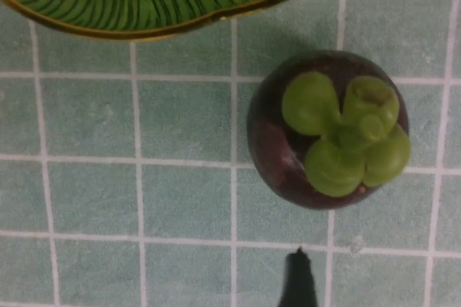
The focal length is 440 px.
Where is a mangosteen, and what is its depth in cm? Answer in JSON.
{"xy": [328, 119], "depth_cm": 14.7}
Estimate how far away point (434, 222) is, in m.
0.209
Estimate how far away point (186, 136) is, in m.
0.213
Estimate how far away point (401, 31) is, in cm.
19.4
